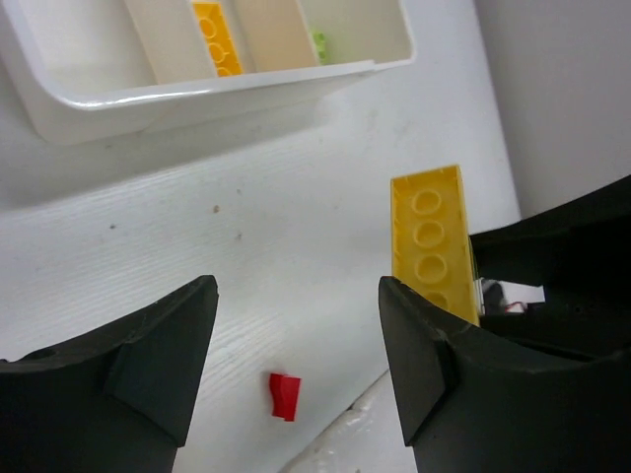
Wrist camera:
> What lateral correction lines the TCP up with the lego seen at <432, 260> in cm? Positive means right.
5.4
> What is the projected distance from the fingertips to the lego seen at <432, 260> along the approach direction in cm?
1.4
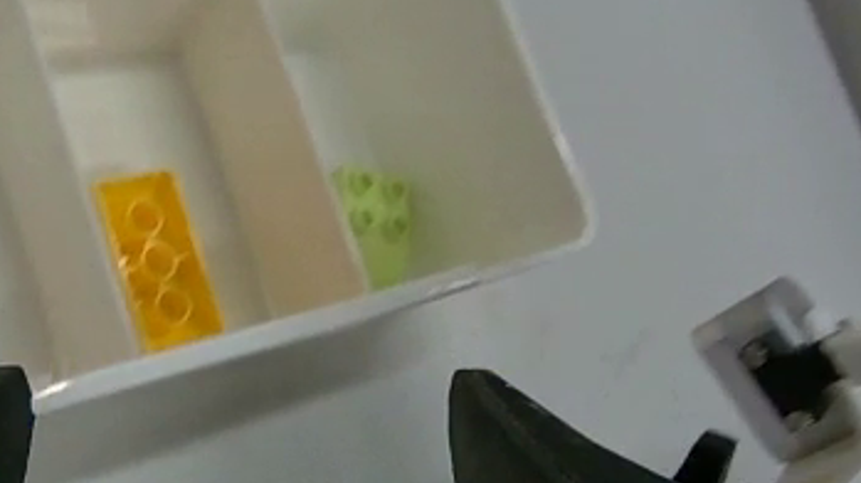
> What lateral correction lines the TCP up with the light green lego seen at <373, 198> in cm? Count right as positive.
4.1
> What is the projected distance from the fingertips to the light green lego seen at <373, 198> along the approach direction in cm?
19.2
